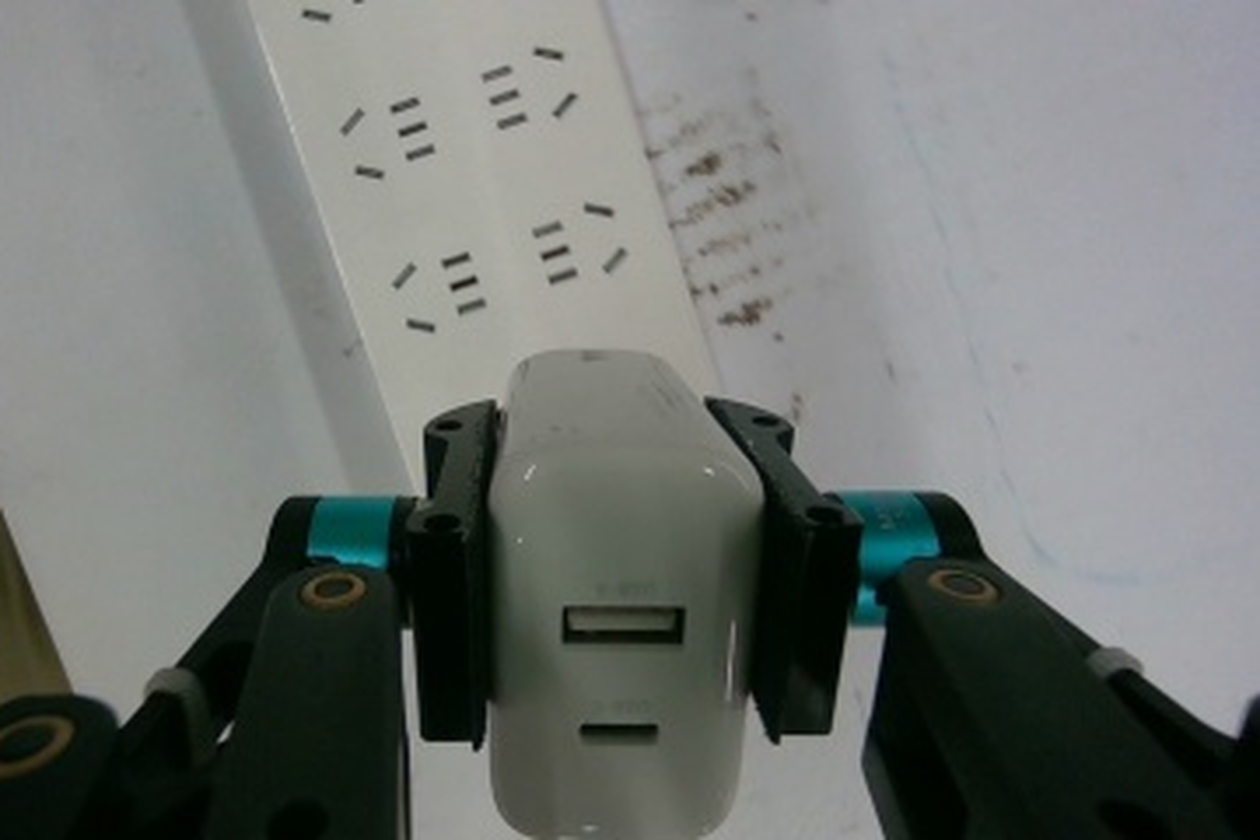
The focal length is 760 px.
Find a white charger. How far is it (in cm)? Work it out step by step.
Position in the image: (624, 579)
Endpoints: (493, 593), (752, 597)
Size in pixels = √((752 − 493)² + (597 − 593)²) = 259 px
Real size ≈ 2.7 cm
Depth = focal length × real size ÷ size in pixels = 760 × 2.7 ÷ 259 = 7.9 cm
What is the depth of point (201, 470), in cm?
23.5
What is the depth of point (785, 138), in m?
0.223
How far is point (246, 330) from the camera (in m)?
0.231
